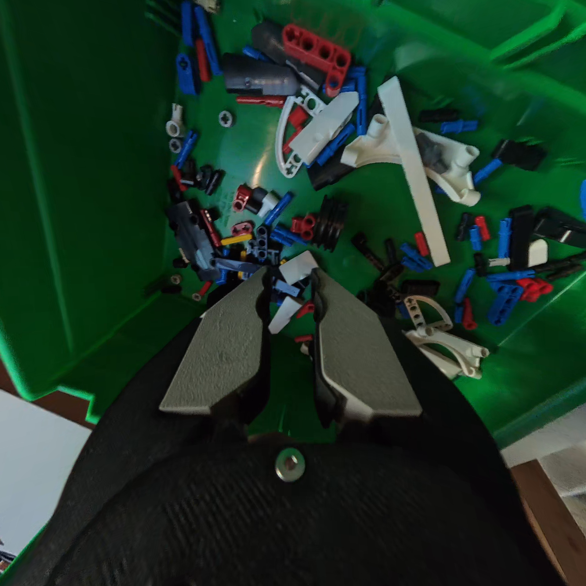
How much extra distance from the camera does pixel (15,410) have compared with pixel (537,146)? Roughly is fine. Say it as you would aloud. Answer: nine centimetres
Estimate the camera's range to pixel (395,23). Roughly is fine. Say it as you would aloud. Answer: eight centimetres
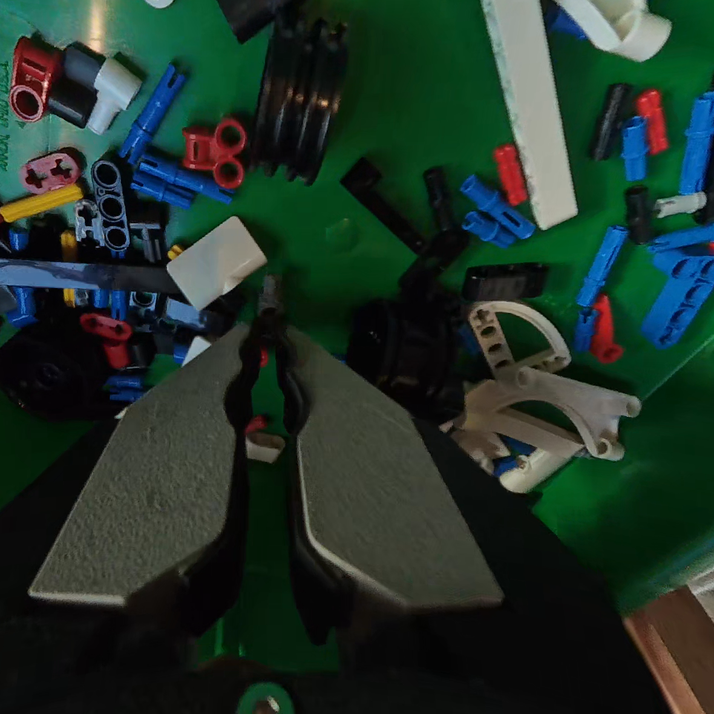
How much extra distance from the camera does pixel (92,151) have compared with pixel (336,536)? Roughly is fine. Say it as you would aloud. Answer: four centimetres
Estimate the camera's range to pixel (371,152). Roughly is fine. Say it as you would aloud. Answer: thirteen centimetres
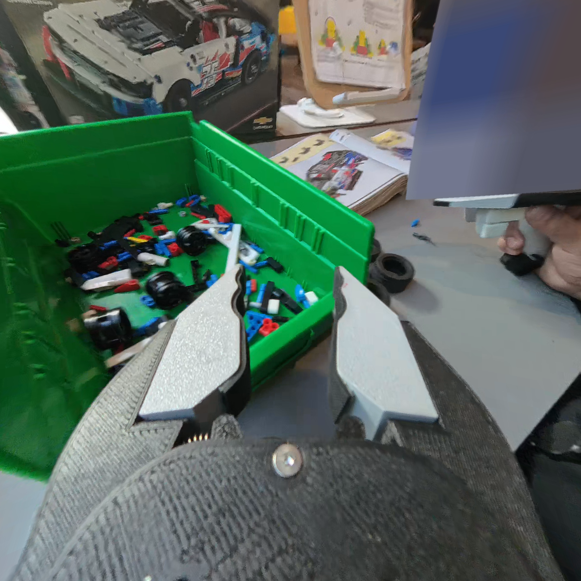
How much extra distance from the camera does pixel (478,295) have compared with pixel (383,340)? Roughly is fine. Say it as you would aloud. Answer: nineteen centimetres
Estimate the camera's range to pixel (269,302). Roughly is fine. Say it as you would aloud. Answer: twenty-four centimetres
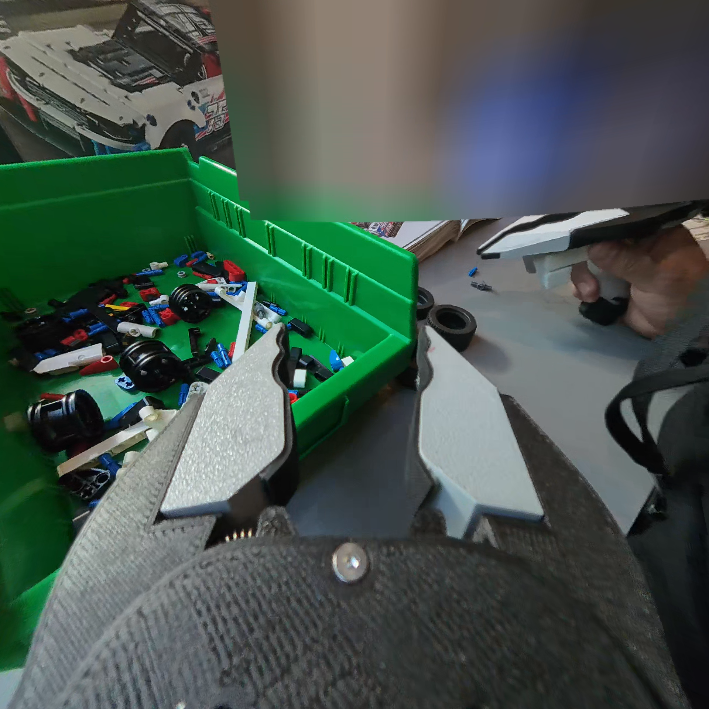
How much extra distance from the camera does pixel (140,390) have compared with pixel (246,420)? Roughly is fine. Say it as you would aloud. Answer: eleven centimetres
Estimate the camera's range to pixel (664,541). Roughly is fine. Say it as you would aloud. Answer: sixteen centimetres
